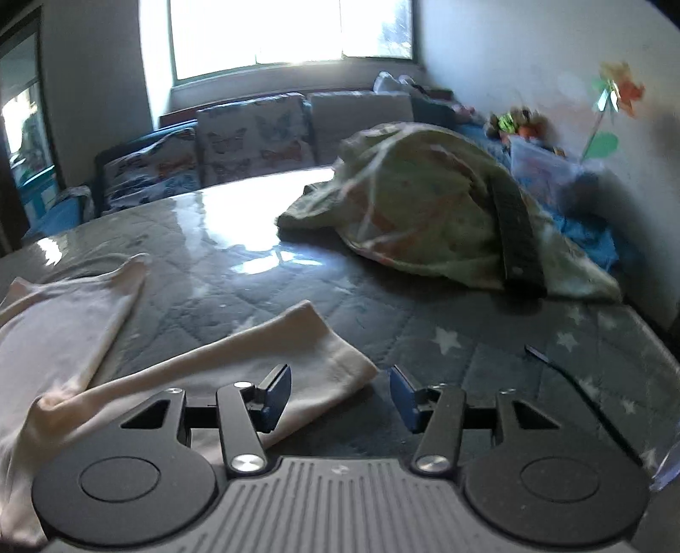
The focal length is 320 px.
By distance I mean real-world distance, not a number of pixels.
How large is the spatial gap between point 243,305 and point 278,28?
107.13 inches

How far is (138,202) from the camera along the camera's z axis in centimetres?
133.1

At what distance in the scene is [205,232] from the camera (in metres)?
0.364

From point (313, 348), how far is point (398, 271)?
11.7 cm

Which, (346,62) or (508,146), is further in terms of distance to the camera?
(346,62)

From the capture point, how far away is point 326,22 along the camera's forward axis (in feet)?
6.210

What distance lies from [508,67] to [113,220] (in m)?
2.024

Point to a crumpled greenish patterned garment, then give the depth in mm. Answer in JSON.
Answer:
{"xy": [425, 204], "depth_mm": 279}

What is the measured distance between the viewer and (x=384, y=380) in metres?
0.189

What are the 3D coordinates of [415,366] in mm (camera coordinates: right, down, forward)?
(48, 45, 196)

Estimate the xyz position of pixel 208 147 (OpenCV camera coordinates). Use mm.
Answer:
(-718, -804, 1488)

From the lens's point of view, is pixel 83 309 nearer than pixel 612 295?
No

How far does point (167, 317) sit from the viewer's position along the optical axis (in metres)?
0.243

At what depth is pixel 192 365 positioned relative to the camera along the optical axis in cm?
18.8

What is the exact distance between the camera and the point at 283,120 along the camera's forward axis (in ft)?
4.946

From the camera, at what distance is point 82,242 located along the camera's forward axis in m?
0.397

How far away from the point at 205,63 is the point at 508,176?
8.722 ft

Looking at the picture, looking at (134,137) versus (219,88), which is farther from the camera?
(219,88)
